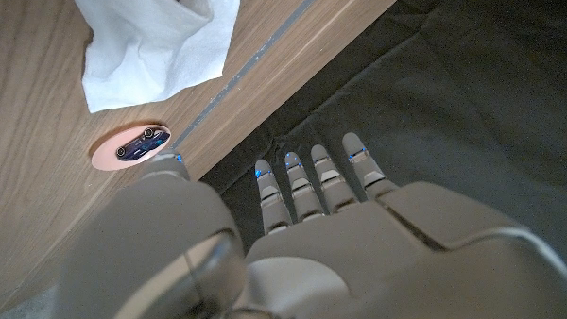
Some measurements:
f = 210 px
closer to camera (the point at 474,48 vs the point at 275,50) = point at 275,50
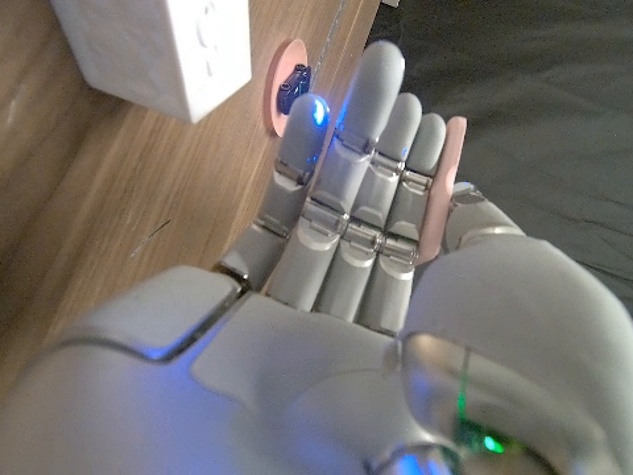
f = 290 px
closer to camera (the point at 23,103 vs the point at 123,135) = point at 23,103
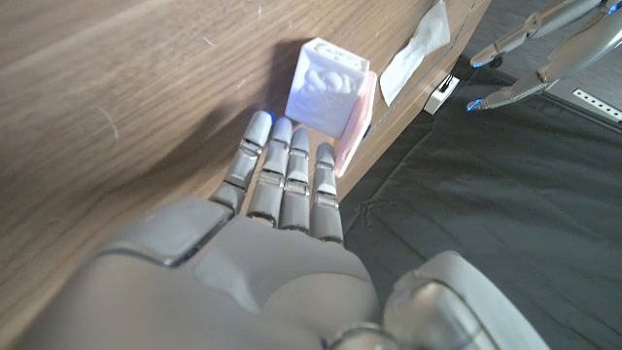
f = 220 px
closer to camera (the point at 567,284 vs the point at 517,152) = point at 567,284
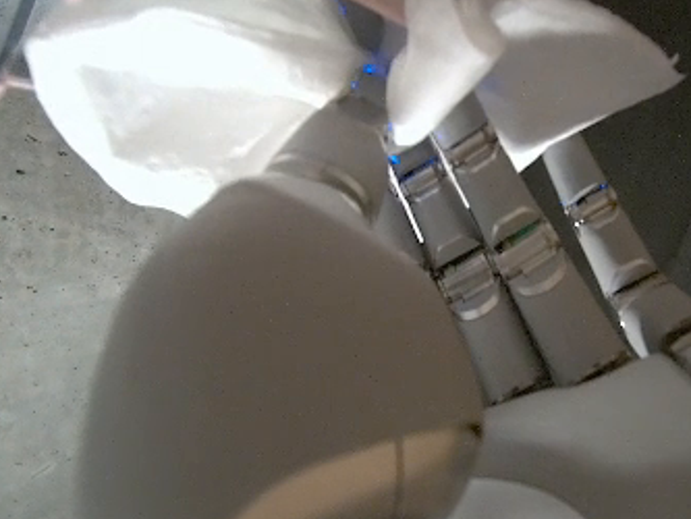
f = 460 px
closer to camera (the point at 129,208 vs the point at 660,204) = point at 660,204
